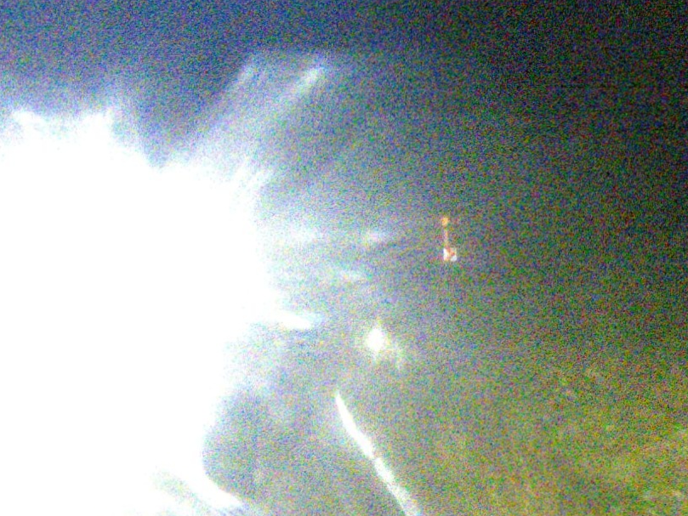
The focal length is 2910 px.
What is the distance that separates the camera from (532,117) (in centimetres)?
4004

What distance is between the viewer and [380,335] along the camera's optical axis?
43411mm

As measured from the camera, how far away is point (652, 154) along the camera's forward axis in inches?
961

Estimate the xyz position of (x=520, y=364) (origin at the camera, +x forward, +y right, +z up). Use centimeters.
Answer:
(3212, 194, -116)

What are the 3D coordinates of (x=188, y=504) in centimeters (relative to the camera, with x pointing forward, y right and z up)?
(2008, -107, -169)

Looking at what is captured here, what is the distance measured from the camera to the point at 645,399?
20.4 meters

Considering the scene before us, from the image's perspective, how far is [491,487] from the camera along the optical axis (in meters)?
18.8

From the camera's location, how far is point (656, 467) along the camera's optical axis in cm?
1772

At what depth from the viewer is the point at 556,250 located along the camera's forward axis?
115 feet

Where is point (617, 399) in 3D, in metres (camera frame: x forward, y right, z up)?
(21.76, 2.03, -1.04)

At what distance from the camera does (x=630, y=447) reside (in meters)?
19.4

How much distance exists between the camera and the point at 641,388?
21.6 meters
